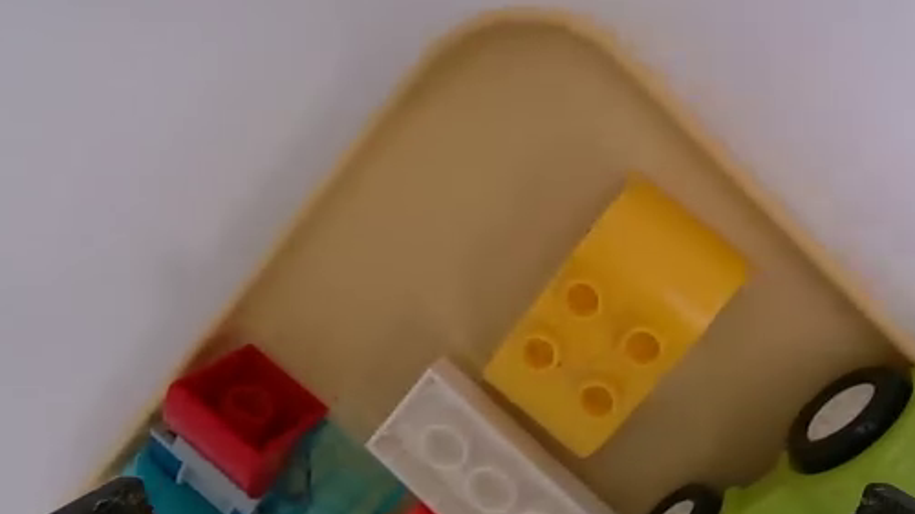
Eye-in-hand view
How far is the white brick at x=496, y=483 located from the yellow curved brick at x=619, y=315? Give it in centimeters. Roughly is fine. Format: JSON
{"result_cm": 6}
